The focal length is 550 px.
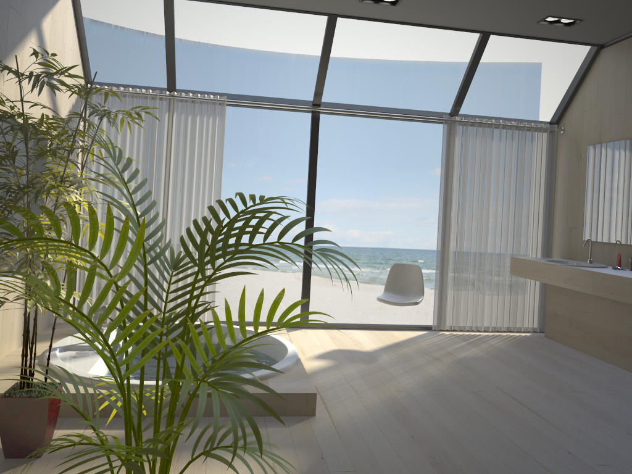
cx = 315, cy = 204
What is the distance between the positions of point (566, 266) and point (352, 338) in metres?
1.90

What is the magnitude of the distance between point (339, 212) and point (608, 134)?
11.0m

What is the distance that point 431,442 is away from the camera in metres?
2.71

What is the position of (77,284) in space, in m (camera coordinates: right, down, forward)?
(-2.07, 0.69, 4.73)

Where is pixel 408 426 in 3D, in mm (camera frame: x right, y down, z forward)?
(489, 1177, 2898)

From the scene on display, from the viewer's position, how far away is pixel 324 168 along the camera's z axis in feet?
51.1

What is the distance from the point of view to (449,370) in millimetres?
4012

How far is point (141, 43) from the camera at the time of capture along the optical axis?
14.2 meters

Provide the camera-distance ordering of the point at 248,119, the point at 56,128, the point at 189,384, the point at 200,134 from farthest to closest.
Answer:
the point at 248,119
the point at 200,134
the point at 56,128
the point at 189,384

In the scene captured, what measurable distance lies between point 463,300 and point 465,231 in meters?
0.67

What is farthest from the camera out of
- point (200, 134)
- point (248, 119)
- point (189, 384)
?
point (248, 119)

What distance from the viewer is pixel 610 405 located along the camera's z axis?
3.42 metres

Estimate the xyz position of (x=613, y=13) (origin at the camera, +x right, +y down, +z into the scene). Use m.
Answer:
(2.30, -1.47, 4.21)

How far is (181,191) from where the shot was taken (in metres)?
4.92

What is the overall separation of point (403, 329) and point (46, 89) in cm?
371

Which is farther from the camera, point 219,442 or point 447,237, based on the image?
point 447,237

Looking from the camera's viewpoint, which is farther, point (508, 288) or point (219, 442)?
point (508, 288)

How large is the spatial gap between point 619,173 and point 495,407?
2491mm

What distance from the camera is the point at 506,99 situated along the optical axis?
49.9 ft

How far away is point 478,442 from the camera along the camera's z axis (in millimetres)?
2732

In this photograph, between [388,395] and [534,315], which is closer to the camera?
[388,395]

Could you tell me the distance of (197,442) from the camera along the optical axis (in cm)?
142

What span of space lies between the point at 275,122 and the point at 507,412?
12.9 m
